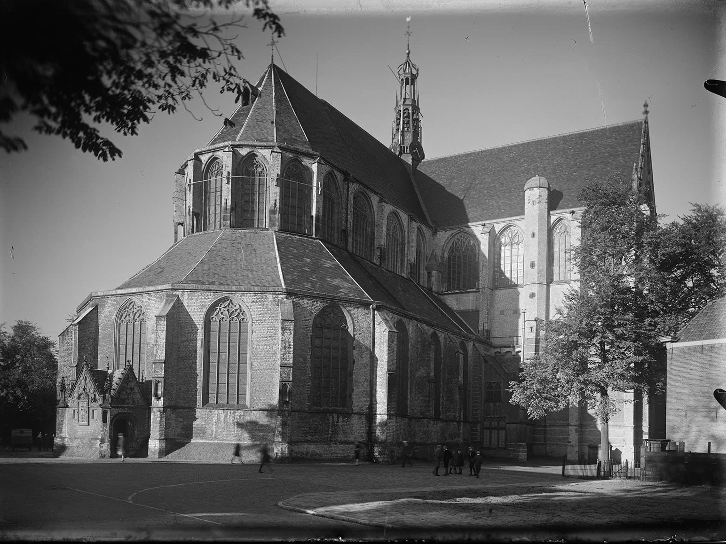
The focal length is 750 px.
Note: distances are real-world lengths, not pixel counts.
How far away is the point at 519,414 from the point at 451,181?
59.6 ft

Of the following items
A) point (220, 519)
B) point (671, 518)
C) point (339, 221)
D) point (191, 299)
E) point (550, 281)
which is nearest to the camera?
point (220, 519)

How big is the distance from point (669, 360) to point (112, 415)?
862 inches

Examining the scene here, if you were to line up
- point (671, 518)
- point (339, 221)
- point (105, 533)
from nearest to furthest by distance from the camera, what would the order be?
point (105, 533) → point (671, 518) → point (339, 221)

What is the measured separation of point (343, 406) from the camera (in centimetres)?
3219

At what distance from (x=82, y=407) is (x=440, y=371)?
1804cm

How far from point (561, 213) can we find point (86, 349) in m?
28.6

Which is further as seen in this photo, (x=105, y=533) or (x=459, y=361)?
(x=459, y=361)

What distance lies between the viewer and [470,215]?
49991 mm

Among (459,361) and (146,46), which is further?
(459,361)

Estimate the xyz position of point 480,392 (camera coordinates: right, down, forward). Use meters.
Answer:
(6.71, 6.87, 42.96)

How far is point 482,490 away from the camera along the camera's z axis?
68.5ft

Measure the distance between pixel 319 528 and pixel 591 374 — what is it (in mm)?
23264

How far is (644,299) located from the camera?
1304 inches

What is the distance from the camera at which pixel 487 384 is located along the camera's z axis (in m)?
43.3

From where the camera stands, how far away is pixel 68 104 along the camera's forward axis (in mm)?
10974

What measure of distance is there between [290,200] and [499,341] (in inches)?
700

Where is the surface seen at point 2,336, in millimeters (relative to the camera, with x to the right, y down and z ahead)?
(-15264, 2738, 31972)

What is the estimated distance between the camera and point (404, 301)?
38.8 meters

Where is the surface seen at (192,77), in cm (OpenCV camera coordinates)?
(-272, -309, 1200)

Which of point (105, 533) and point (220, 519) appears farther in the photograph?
point (220, 519)

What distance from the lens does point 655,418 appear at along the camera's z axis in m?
39.5

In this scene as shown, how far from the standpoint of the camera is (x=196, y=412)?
2974 centimetres
